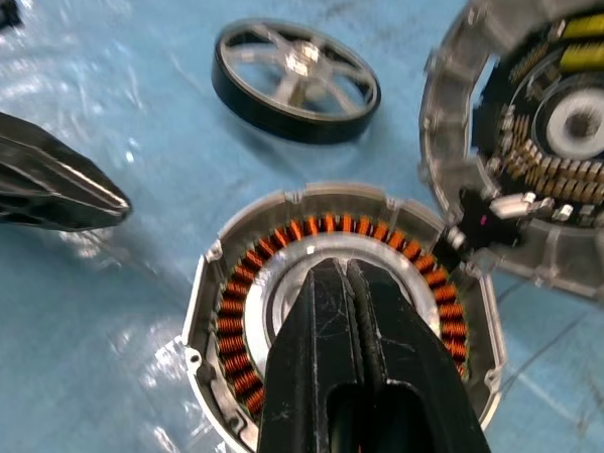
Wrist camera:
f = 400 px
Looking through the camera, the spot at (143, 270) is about 16.0 centimeters away.
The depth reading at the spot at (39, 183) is 11.2 centimeters.
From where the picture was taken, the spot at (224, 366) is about 11.5 centimeters away.
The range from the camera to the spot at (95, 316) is 14.9 centimeters.
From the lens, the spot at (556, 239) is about 11.0 centimeters away.
